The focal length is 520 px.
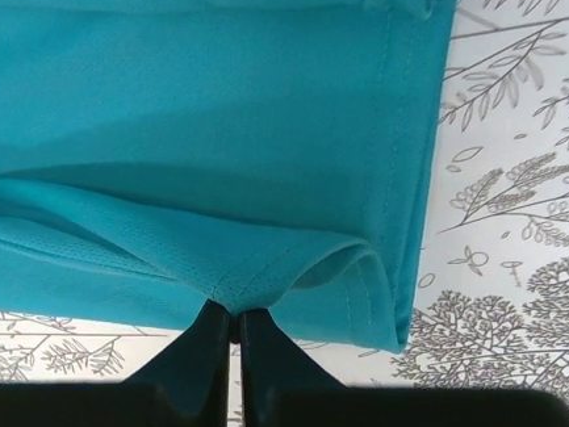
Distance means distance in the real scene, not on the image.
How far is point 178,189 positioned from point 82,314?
86mm

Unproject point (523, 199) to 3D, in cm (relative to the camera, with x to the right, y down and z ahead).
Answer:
(7.8, -0.5, 17.6)

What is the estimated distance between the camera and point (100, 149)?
188 mm

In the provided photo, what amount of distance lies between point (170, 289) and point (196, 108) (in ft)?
0.254

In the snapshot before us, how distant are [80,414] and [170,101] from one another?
0.157 meters

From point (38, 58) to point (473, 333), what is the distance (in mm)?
190

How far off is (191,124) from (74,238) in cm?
6.7

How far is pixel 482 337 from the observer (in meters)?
0.202

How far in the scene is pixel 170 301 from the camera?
215mm

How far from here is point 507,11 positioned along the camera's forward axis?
0.153 m

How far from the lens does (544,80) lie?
0.160 metres

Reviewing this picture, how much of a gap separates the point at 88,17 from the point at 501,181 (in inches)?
5.80

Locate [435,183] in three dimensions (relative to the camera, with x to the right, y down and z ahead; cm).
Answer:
(5.0, -1.0, 17.9)

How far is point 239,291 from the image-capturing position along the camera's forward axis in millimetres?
132

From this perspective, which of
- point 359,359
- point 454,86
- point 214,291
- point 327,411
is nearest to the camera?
point 327,411

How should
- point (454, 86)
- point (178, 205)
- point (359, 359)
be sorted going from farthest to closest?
point (359, 359), point (178, 205), point (454, 86)

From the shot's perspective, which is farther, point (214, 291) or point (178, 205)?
point (178, 205)

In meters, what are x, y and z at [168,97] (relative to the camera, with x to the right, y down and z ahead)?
(-0.040, -0.040, 0.177)

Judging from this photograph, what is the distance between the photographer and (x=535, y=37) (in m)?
0.155

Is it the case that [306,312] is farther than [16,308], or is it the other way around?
[16,308]

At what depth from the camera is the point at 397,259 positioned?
185 millimetres

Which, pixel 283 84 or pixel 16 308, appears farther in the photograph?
pixel 16 308

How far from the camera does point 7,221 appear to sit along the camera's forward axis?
0.653 feet
